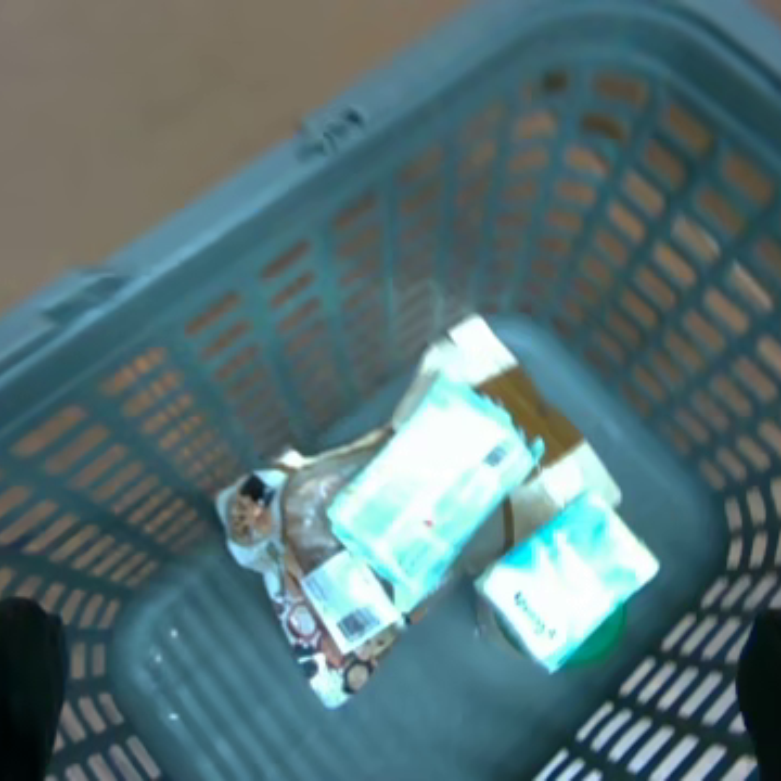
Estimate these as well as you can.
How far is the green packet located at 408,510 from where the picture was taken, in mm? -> approx. 400 mm
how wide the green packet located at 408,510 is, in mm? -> approx. 69 mm
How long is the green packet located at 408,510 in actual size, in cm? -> approx. 12.0 cm
